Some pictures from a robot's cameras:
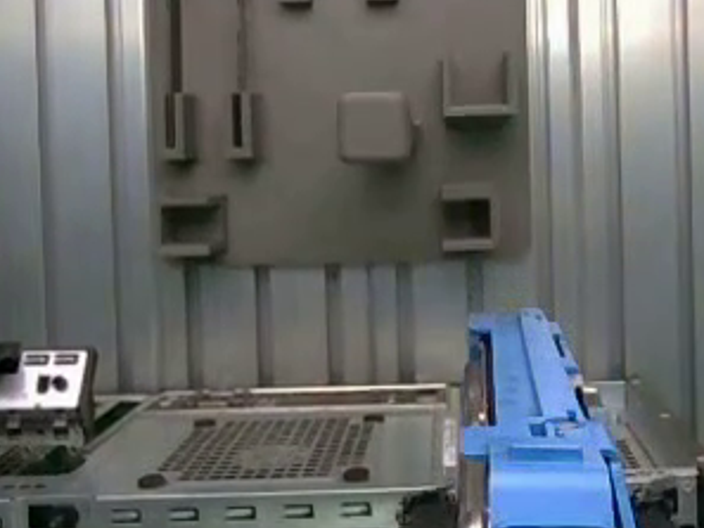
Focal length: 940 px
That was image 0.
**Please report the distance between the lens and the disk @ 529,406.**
0.174 metres

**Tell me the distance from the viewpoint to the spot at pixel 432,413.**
0.466 metres

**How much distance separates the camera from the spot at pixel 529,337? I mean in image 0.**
0.225 metres

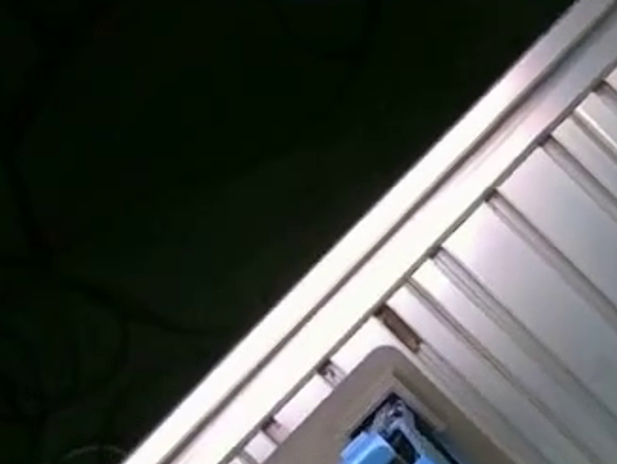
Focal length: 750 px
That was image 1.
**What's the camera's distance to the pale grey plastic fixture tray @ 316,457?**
0.355 metres

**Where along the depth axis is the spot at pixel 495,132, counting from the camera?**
0.376 metres

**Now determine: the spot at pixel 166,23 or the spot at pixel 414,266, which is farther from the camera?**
The spot at pixel 166,23

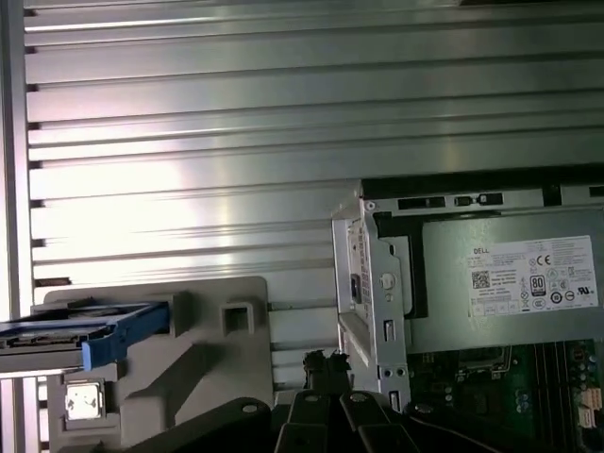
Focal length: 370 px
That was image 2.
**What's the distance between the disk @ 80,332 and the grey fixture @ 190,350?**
0.130 metres

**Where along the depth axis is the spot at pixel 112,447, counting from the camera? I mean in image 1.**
1.223 metres

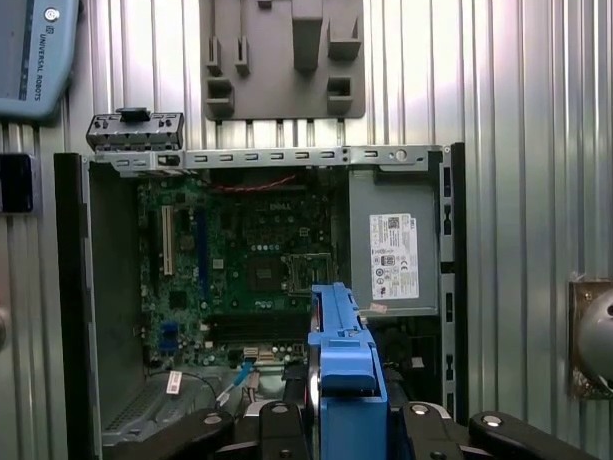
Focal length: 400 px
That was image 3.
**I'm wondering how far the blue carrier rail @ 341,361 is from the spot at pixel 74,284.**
0.305 metres

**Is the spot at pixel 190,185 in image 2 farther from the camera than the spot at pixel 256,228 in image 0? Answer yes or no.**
No

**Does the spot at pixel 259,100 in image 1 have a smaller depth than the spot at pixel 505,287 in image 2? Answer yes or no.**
No

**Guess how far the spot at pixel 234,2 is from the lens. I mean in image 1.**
1.306 metres

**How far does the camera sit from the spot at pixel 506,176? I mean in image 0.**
0.512 metres

